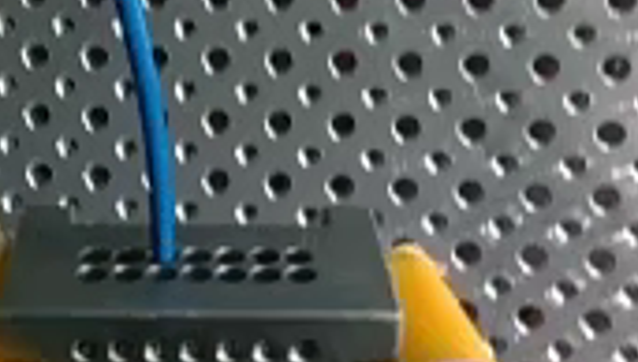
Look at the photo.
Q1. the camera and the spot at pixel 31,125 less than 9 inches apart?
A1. No

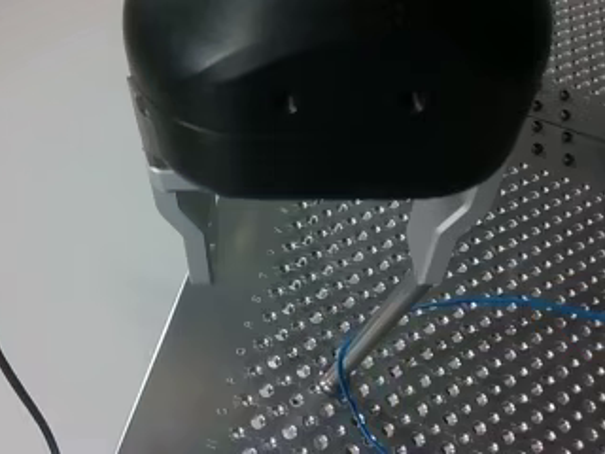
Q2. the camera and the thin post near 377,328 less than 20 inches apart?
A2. Yes

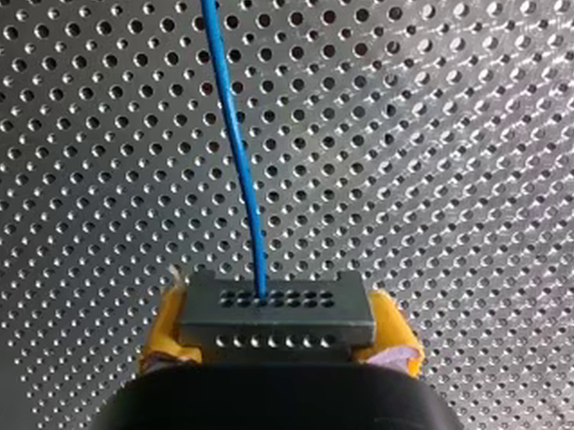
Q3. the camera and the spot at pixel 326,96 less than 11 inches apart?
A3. No

